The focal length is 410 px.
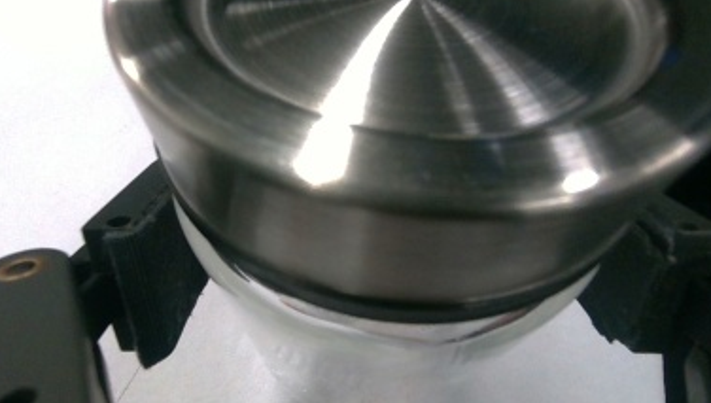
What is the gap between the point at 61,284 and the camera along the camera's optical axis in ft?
0.21

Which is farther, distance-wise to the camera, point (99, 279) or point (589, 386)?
point (589, 386)

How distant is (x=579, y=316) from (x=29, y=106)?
0.32 metres

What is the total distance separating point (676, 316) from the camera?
7.3 cm

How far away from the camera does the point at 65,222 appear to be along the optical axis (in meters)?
0.20

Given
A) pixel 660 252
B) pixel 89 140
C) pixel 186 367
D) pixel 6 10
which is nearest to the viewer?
pixel 660 252

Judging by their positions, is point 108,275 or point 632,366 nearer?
point 108,275

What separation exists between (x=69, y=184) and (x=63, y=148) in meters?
0.03

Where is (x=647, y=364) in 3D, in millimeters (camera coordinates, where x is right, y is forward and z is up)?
(122, 170, -68)

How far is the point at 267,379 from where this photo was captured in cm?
16.1

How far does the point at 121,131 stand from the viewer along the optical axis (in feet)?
0.76

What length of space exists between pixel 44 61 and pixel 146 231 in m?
0.27

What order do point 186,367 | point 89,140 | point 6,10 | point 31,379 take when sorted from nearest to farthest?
1. point 31,379
2. point 186,367
3. point 89,140
4. point 6,10

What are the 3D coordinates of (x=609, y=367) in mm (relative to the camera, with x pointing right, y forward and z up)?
(106, 169, -69)

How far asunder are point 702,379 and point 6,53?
0.37m

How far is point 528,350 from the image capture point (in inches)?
6.74

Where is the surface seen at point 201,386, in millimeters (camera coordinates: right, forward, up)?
(-60, 158, -73)

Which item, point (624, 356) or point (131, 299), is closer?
point (131, 299)

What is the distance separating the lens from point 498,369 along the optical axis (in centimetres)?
16.6

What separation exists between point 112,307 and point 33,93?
0.24 m

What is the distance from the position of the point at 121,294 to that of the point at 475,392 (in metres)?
0.14

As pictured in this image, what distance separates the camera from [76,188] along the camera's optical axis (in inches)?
8.21

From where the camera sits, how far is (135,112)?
0.789 feet
